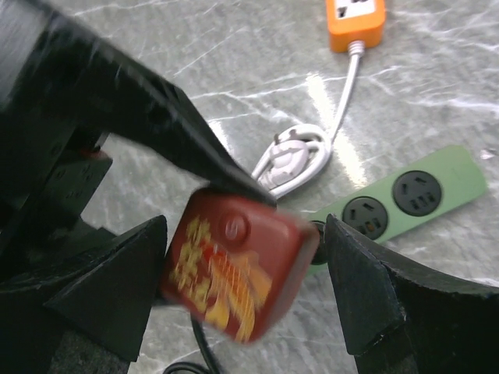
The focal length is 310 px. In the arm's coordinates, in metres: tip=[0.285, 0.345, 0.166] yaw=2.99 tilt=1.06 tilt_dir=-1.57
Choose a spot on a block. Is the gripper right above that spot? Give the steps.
Block: pixel (235, 273)
Where the gripper would land: (244, 223)
Error right in the image: about 0.002 m
Error up in the image: about -0.022 m
Image right, in the arm's axes = (cos(yaw), sin(yaw)) = (cos(2.99), sin(2.99)) = (-0.989, 0.151)
Image up, in the arm's axes = (-sin(yaw), cos(yaw)) = (-0.151, -0.989)
Move = error right * image right + error up * image up = 0.002 * (-0.989, 0.151) + (-0.022) * (-0.151, -0.989) = (0.001, 0.022) m
New position = tip + move = (0.285, 0.345) + (0.001, 0.022) = (0.286, 0.367) m
Distance to move = sqrt(0.001^2 + 0.022^2) = 0.022 m
Lined up (within 0.02 m)? 0.022 >= 0.02, so no
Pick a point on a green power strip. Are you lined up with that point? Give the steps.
Green power strip: pixel (413, 195)
Where the gripper would land: (244, 223)
Error right in the image: about 0.101 m
Error up in the image: about 0.025 m
Image right, in the arm's axes = (cos(yaw), sin(yaw)) = (cos(2.99), sin(2.99)) = (-0.989, 0.151)
Image up, in the arm's axes = (-sin(yaw), cos(yaw)) = (-0.151, -0.989)
Move = error right * image right + error up * image up = 0.101 * (-0.989, 0.151) + 0.025 * (-0.151, -0.989) = (-0.104, -0.009) m
New position = tip + move = (0.285, 0.345) + (-0.104, -0.009) = (0.181, 0.336) m
Distance to move = sqrt((-0.104)^2 + (-0.009)^2) = 0.104 m
Lined up (within 0.02 m)? 0.104 >= 0.02, so no
